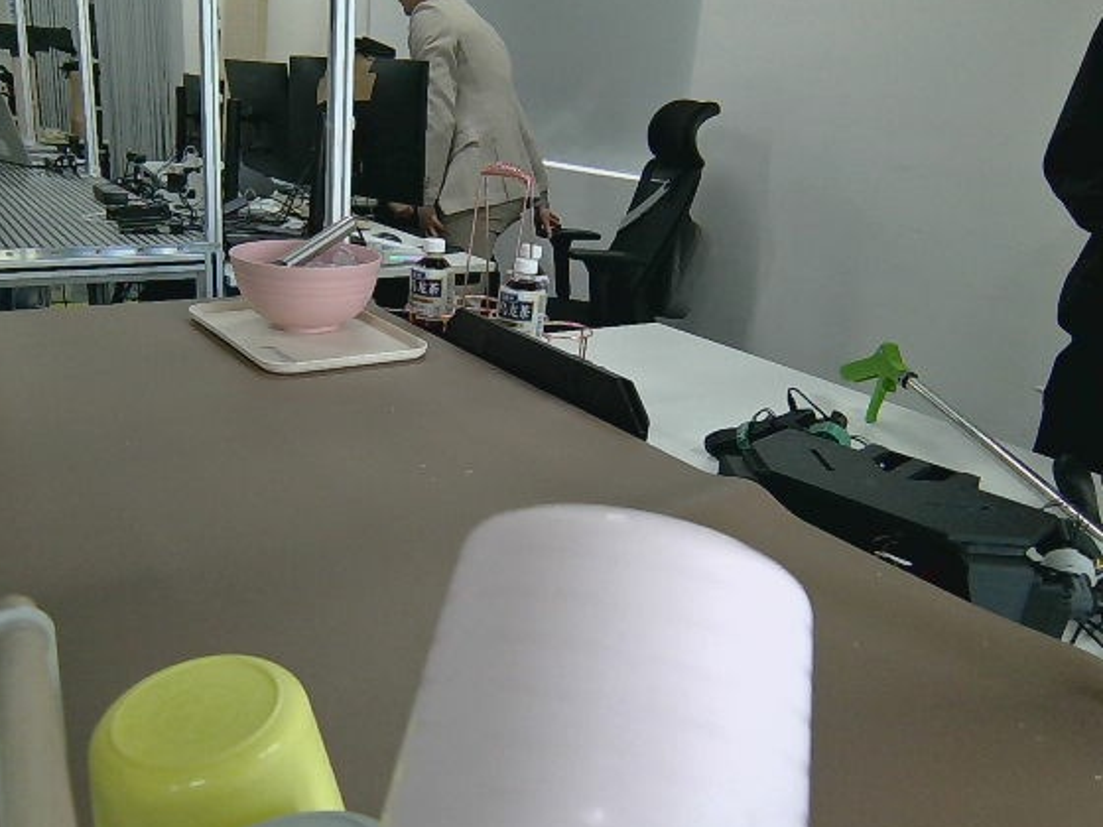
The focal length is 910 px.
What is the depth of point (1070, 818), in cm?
45.0
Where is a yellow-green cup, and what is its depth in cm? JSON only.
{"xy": [207, 749], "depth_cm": 22.9}
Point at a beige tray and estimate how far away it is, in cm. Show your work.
Location: (369, 339)
Opposite edges: (213, 333), (425, 349)
Span in pixels = √((425 - 213)² + (349 - 333)²) = 213 px
Real span ≈ 26.5 cm
Distance from the camera = focal length · real span / span in pixels = 910 · 26.5 / 213 = 113.2 cm
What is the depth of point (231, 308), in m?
1.277
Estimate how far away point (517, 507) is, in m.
0.747
